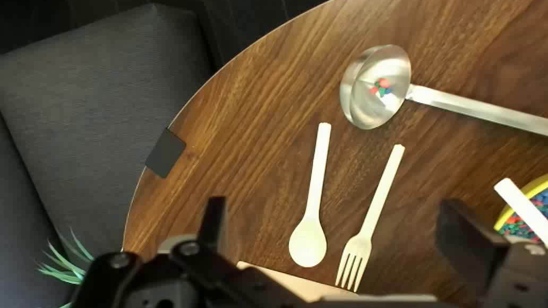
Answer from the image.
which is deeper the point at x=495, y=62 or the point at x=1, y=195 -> The point at x=1, y=195
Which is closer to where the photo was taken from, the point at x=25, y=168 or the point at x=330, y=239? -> The point at x=330, y=239
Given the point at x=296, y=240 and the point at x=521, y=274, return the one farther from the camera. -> The point at x=296, y=240
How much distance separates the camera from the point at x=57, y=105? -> 1.120m
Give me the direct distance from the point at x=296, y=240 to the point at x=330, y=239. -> 0.033m
